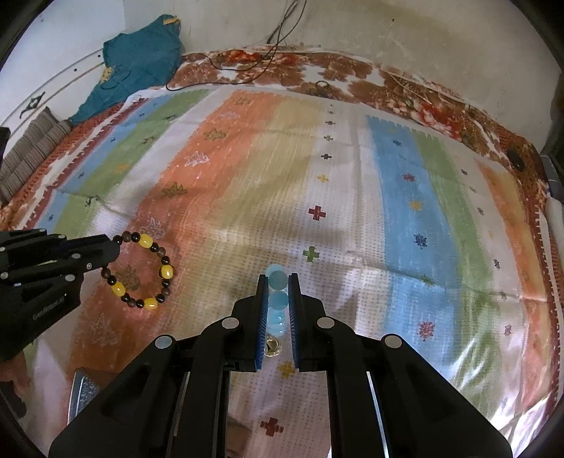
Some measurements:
How far apart are the spot at pixel column 270, row 345 and the spot at pixel column 177, row 198 in real space, point to point, in centimetres? Return JSON.

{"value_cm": 20.6}

Need depth of the spot at pixel column 379, row 333 from the camera. [centimetres] Return JSON.

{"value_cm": 17.1}

How far is the spot at pixel column 379, row 333 away from the spot at pixel column 106, row 212, in centimetres? Return JSON.

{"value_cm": 36.5}

Distance from camera: which is greater, the spot at pixel column 436, row 160 or the spot at pixel column 106, row 212? Return JSON.

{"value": "spot at pixel column 436, row 160"}

